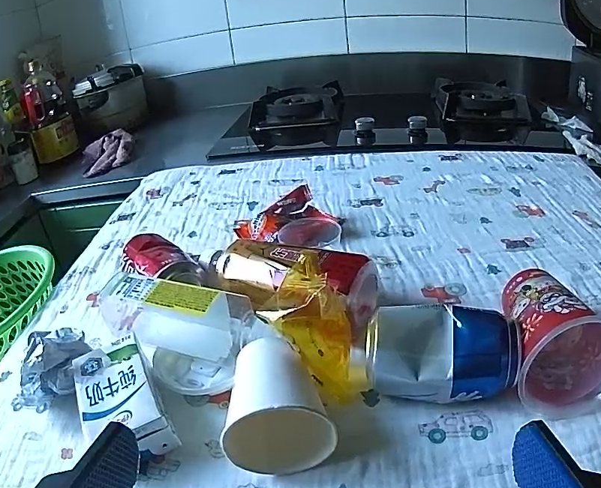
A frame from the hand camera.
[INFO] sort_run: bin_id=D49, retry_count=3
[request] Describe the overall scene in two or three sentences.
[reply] A kitchen surface covered with a printed cloth holds a jumble of empty-looking packaging, including cans, cups, a carton, crumpled foil and wrappers. Behind it is a dark counter with a two-burner gas stove against a tiled wall. Bottles and a pot stand on the counter at the left.
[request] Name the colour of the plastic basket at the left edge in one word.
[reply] Green
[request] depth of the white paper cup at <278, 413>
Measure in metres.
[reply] Estimated at 0.266 m.
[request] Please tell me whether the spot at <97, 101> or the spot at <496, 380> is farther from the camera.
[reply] It's the spot at <97, 101>.
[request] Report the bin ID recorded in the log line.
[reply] The bin ID is D49.
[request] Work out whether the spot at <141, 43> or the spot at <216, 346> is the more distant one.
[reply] The spot at <141, 43>.
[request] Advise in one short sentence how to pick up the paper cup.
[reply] Grip it gently around its sides so the thin paper doesn't crush.
